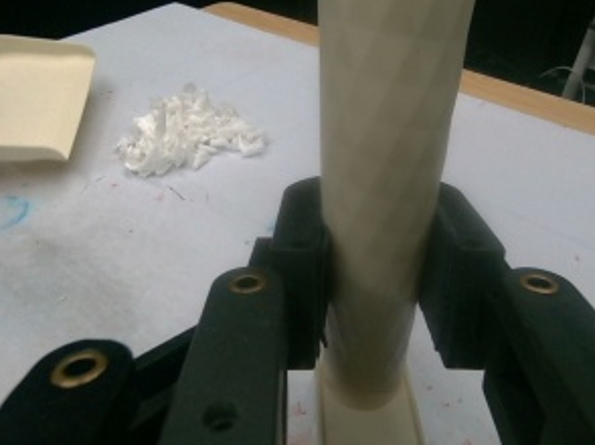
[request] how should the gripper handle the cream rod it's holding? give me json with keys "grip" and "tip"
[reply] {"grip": "firm, from both sides", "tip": "keep it steady so the smooth rod doesn't twist or slip"}
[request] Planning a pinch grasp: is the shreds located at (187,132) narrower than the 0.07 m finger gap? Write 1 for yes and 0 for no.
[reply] 0
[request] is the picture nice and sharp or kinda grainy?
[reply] it's a bit soft and grainy, with fairly dim lighting.
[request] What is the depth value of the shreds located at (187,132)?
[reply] 0.390 m.
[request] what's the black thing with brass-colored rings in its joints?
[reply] the robot's gripper
